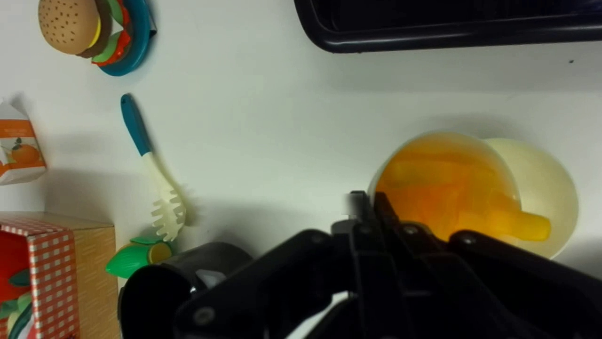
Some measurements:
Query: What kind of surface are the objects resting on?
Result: A plain white surface
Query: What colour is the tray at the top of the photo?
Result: The tray is black.
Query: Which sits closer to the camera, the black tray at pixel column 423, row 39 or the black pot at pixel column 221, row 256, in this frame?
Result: The black tray
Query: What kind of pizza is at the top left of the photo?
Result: It's a toy burger, not a pizza
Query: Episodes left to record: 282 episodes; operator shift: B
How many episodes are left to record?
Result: There are 282 episodes left to record.
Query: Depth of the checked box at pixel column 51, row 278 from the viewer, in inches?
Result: 13.2 inches
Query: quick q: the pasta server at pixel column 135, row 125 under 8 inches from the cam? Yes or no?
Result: No
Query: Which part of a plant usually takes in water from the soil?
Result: The roots
